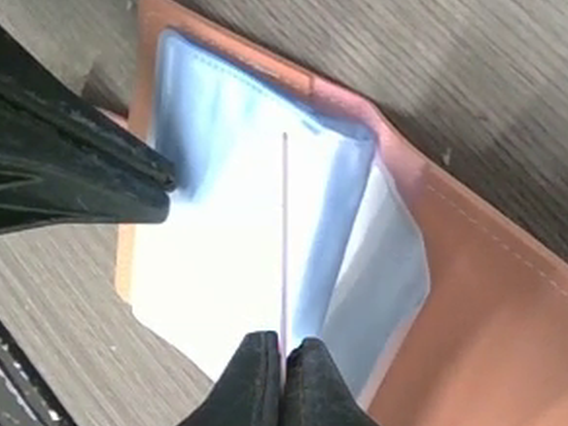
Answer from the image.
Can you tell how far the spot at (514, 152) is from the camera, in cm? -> 17 centimetres.
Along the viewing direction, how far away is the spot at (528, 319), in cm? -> 18 centimetres.
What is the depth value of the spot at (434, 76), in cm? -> 18 centimetres.
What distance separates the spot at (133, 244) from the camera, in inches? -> 10 inches.
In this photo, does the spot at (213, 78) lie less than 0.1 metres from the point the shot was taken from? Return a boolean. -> False
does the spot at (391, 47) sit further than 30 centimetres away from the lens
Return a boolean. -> False
